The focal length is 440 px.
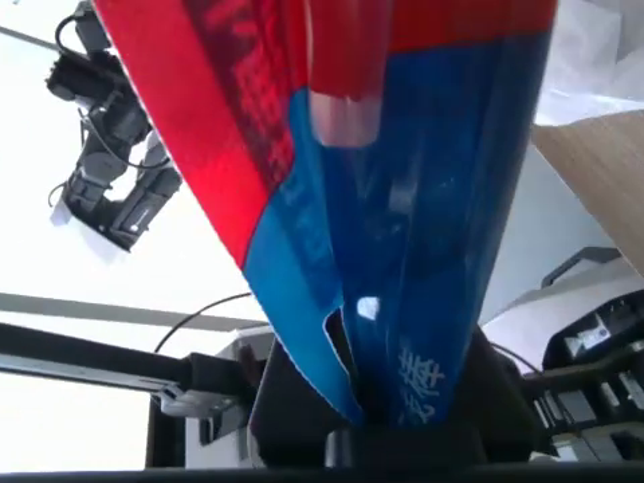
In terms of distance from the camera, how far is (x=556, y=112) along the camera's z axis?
387 mm

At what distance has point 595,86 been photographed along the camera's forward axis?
0.36 metres

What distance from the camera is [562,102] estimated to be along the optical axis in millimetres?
376

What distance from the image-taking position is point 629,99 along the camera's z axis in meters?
0.33

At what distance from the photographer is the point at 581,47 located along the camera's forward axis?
0.41 m
